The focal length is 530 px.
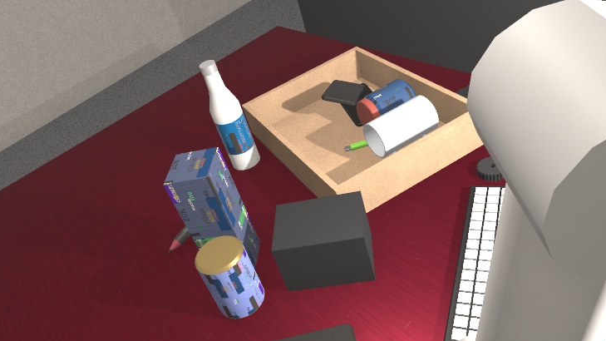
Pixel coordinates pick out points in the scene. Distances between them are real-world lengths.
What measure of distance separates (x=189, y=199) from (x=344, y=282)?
0.259m

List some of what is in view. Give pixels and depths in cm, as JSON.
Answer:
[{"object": "mug", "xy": [401, 126], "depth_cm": 93.1}, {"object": "gear", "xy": [488, 170], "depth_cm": 88.5}, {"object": "bottle", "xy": [229, 120], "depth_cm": 102.0}, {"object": "box", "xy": [209, 200], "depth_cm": 75.9}]

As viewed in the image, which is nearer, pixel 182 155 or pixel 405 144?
pixel 182 155

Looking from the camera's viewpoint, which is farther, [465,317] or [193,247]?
[193,247]

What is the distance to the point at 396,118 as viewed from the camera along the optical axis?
0.936 meters

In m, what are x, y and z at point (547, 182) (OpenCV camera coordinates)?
(0.102, 0.005, 0.227)

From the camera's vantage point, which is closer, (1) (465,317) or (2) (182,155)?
(1) (465,317)

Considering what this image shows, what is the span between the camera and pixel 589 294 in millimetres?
288

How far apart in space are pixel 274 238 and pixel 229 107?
33.8 cm

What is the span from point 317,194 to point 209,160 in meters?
0.253

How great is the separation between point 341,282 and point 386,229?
0.416 feet

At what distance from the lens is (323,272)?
2.547 ft

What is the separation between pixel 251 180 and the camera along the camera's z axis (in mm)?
1058

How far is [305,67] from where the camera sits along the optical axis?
1380mm

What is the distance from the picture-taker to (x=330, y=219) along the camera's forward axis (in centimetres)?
77.3

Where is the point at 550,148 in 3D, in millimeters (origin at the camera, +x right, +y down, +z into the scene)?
(105, -9, 231)

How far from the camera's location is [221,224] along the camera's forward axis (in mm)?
790

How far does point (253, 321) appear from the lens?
78.0 cm
